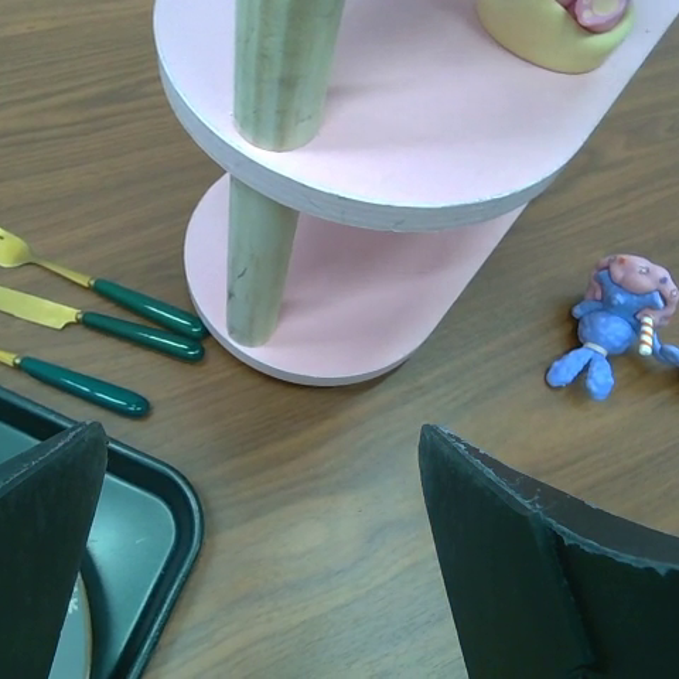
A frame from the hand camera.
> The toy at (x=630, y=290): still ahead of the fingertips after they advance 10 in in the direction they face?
no
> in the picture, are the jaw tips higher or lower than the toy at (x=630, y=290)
lower
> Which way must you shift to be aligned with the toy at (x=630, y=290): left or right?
right
